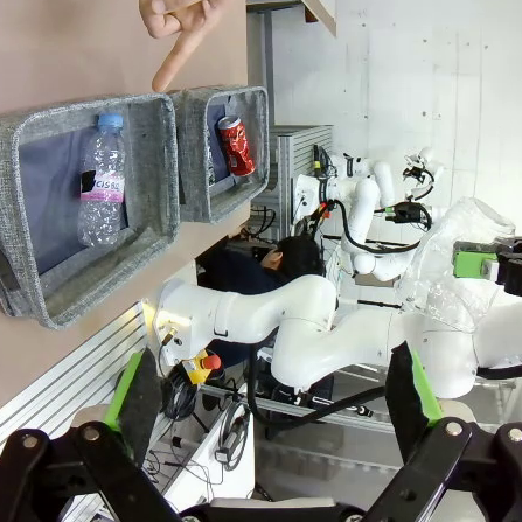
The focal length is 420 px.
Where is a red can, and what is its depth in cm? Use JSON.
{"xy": [241, 165], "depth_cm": 89.0}
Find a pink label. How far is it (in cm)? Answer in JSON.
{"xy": [109, 186], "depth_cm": 50.1}
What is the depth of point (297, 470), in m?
2.906
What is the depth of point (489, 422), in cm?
336.7
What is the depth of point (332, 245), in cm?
251.6
